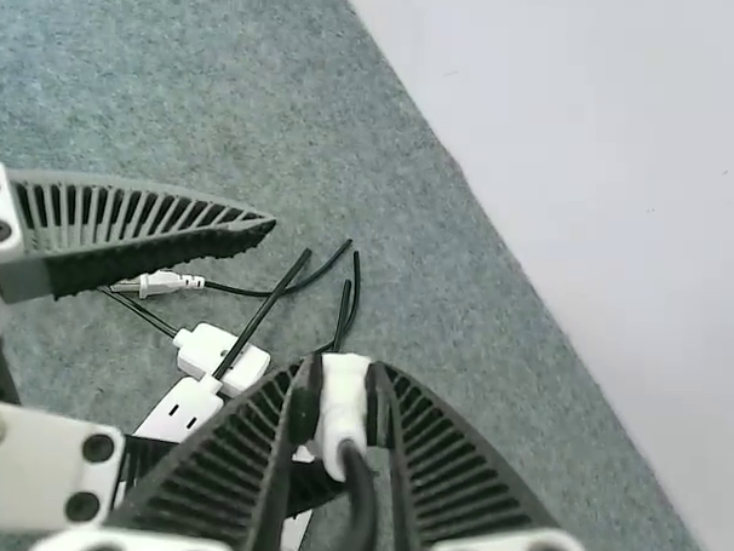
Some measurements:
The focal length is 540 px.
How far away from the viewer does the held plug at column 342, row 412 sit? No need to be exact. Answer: ~12 cm.
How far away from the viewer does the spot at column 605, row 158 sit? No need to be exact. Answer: ~37 cm.
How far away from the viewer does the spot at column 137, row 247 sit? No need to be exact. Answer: ~14 cm.
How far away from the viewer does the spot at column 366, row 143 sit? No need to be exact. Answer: ~45 cm.
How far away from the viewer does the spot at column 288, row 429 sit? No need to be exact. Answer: ~11 cm.
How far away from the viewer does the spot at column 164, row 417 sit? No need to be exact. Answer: ~30 cm.
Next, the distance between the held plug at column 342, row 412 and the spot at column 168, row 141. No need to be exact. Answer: ~33 cm.
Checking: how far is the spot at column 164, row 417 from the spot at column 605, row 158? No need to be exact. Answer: ~32 cm.
